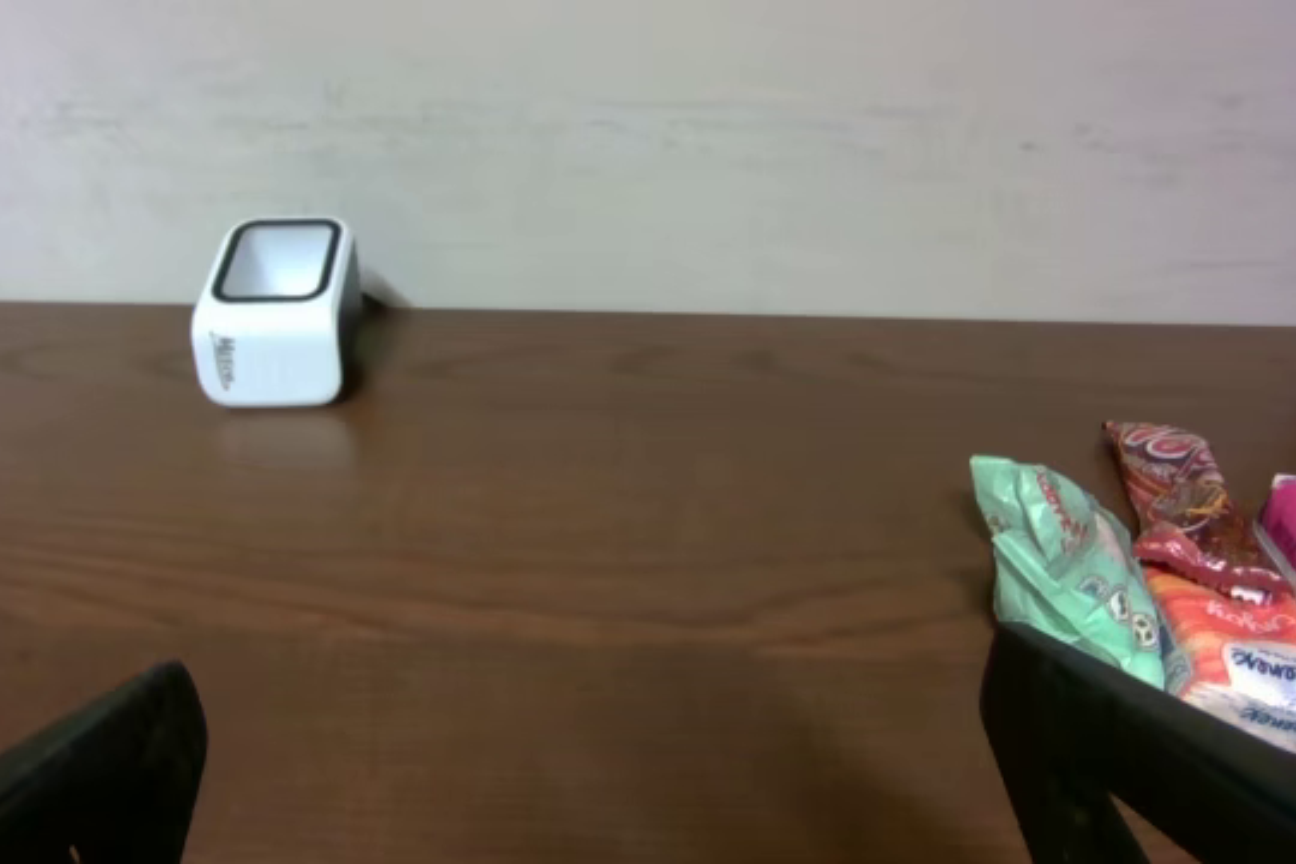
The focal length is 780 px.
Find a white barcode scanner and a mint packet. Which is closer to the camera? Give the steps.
White barcode scanner: at (279, 308), depth ≈ 45.4 cm
Mint packet: at (1069, 574), depth ≈ 29.3 cm
Compare the depths: 29.3 < 45.4
Closer: mint packet
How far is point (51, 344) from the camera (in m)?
0.562
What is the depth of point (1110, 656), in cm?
27.6
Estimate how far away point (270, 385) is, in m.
0.468
